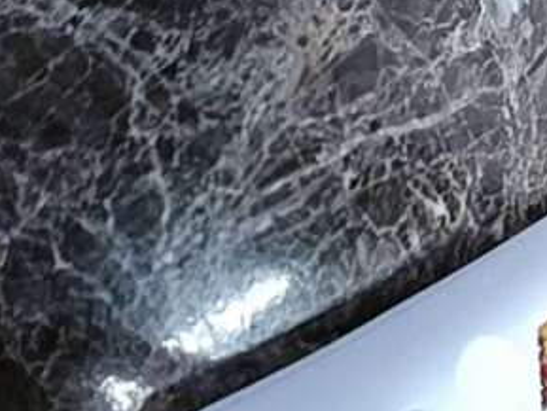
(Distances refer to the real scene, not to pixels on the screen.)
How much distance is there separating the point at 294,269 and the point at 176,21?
0.045 meters

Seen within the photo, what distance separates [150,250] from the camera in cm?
9.6

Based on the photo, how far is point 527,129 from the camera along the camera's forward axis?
143mm

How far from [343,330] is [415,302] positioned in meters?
0.014

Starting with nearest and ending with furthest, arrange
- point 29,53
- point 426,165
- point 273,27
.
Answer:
point 29,53 → point 273,27 → point 426,165

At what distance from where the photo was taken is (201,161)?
99 millimetres

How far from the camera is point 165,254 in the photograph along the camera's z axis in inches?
3.82

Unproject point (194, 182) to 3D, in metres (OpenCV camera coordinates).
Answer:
(-0.012, -0.003, 0.098)

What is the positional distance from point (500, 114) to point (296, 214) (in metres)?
0.058

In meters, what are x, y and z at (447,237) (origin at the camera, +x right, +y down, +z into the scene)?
(0.036, 0.007, 0.131)

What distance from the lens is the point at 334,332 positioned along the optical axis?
4.59 inches

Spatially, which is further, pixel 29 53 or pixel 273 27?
pixel 273 27

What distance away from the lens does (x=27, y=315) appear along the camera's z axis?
86mm

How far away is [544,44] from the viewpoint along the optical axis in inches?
5.70

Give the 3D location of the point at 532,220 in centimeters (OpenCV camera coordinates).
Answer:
(6.2, 0.4, 14.7)

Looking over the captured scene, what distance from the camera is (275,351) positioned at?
110mm

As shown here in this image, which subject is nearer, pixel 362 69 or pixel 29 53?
pixel 29 53

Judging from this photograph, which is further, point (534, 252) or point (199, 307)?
point (534, 252)

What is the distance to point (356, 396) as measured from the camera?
98 millimetres

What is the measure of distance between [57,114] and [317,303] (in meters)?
0.055

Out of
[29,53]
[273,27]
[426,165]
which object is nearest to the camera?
[29,53]

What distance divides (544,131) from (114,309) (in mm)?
109

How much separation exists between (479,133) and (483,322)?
0.042 m
